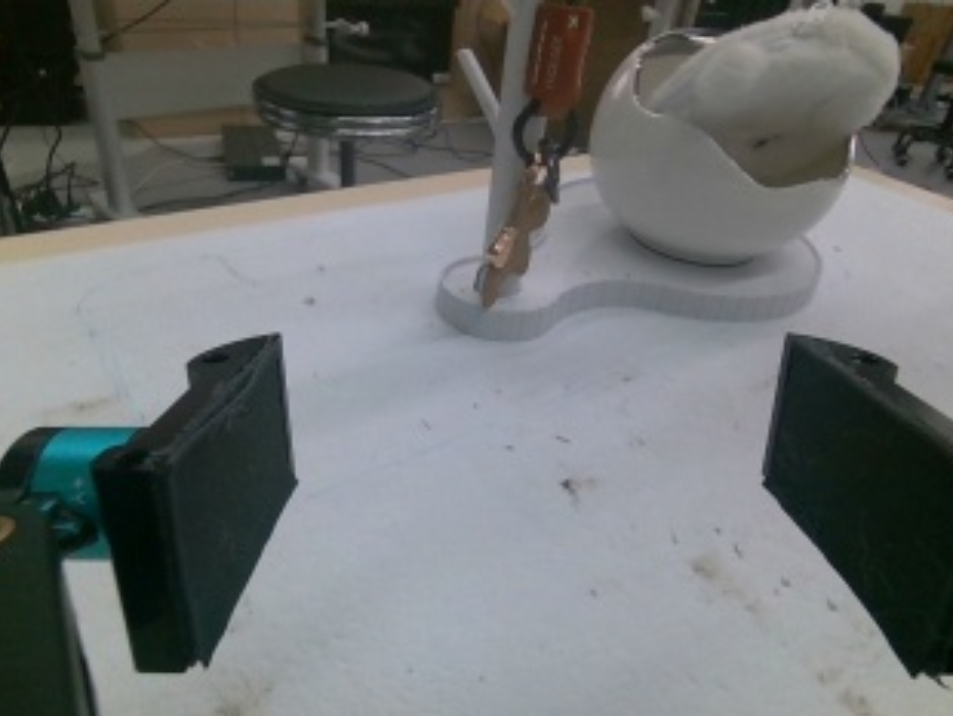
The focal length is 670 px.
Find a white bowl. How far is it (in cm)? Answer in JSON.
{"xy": [684, 198], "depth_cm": 32.7}
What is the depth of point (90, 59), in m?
1.466
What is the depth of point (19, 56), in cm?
219.6
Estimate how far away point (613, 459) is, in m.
0.249
